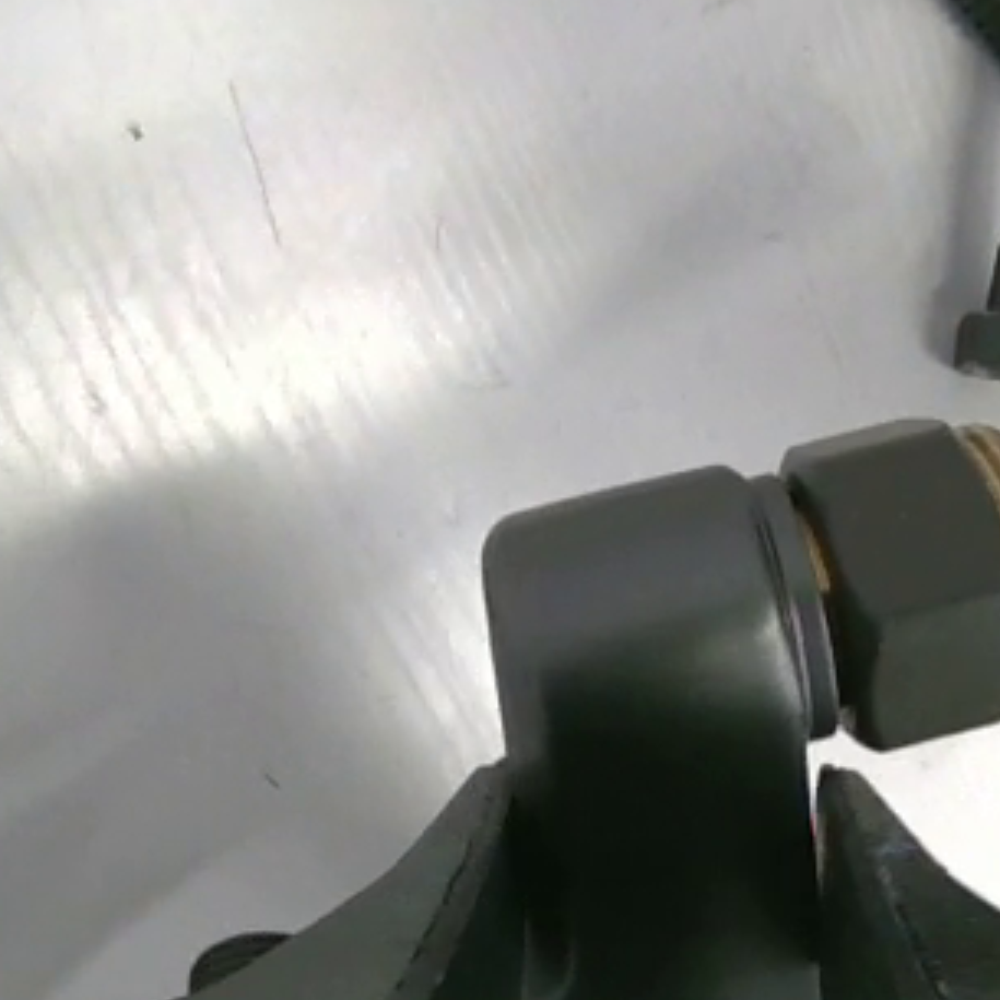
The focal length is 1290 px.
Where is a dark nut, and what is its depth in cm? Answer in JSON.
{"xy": [900, 513], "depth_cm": 11.9}
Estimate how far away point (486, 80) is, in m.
0.218
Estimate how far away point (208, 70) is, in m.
0.193
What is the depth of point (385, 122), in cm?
20.9
